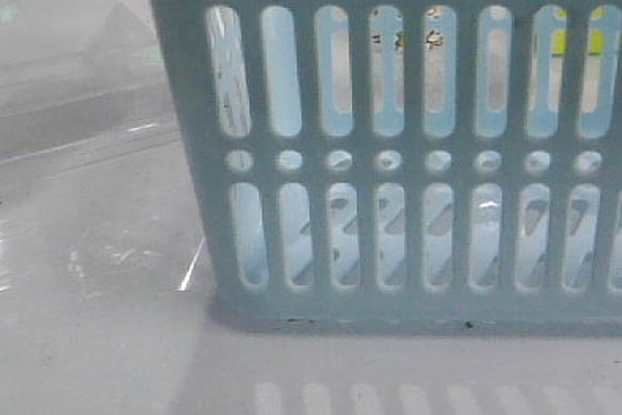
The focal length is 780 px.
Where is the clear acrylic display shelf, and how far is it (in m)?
(26, 49), 0.668 m
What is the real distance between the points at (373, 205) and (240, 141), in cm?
5.7
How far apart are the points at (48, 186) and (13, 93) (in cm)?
15.9
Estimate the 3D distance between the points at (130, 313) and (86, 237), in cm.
7.6
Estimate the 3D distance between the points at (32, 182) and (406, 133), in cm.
28.4
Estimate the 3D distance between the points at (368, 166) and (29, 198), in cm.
25.2
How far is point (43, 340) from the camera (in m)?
0.34
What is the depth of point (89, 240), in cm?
40.9
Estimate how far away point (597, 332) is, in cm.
34.3
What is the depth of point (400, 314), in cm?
35.0
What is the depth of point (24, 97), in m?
0.58
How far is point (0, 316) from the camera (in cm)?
35.2
